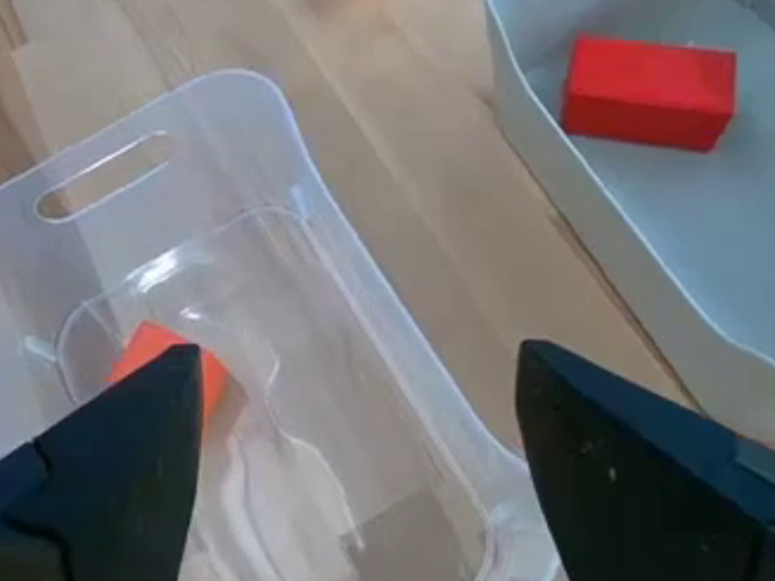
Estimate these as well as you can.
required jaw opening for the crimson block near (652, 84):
4.0 cm
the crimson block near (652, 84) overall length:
6.2 cm
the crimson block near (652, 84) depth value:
29.5 cm
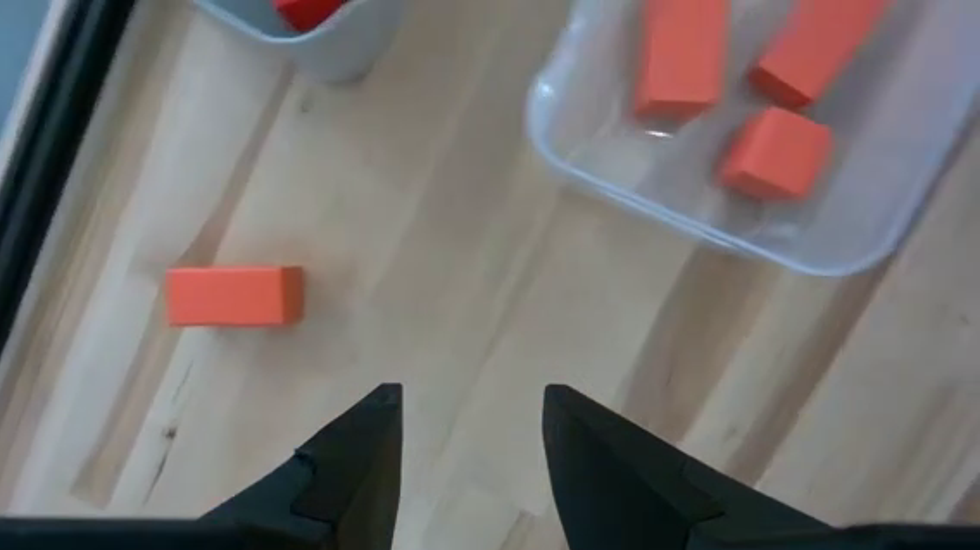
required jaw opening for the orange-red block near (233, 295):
3.0 cm
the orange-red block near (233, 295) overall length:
6.8 cm
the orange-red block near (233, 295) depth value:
27.4 cm
